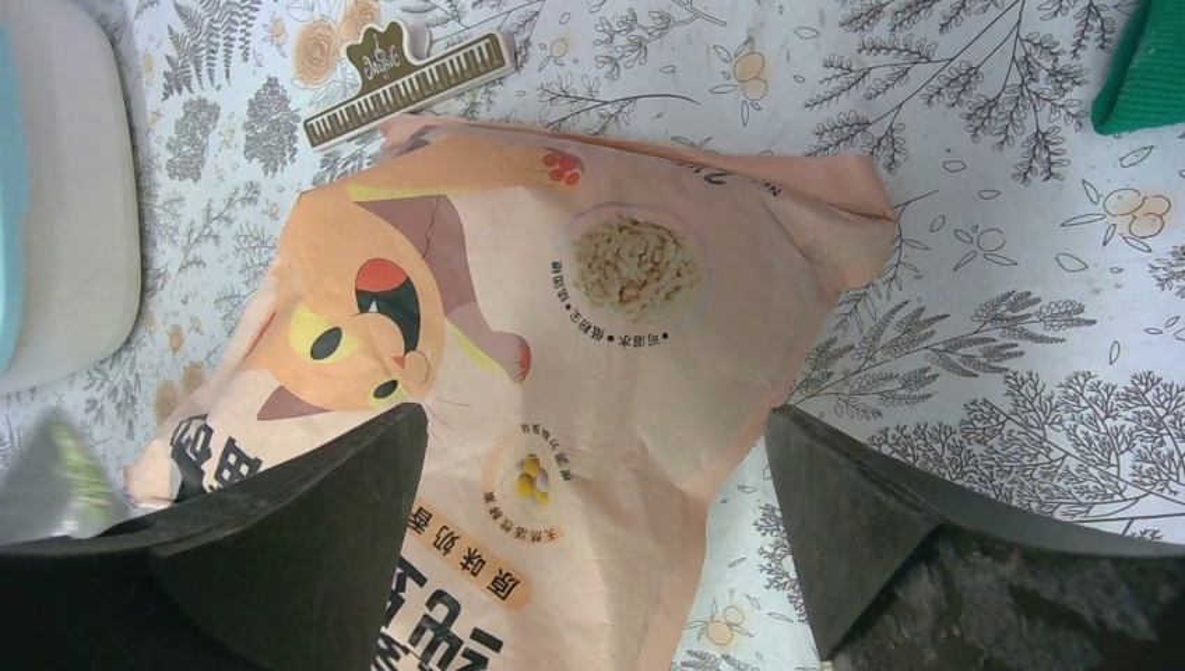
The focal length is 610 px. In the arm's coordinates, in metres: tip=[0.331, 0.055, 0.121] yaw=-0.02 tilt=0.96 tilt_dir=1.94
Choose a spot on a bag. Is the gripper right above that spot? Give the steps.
Bag: at (561, 406)
Spot straight below the gripper: (654, 401)
Error right in the picture ≈ -0.025 m
Error up in the picture ≈ -0.001 m
Picture right, in the arm's axes = (cos(yaw), sin(yaw)) = (cos(-0.02), sin(-0.02)) = (1.000, -0.020)
Picture up, in the arm's axes = (-sin(yaw), cos(yaw)) = (0.020, 1.000)
Move = error right · picture right + error up · picture up = -0.025 · (1.000, -0.020) + (-0.001) · (0.020, 1.000) = (-0.025, -0.001) m
New position = tip + move = (0.331, 0.055) + (-0.025, -0.001) = (0.306, 0.054) m
Length of the move = √((-0.025)² + (-0.001)²) = 0.025 m
Lined up (within 0.02 m)? 0.025 ≥ 0.02, so no
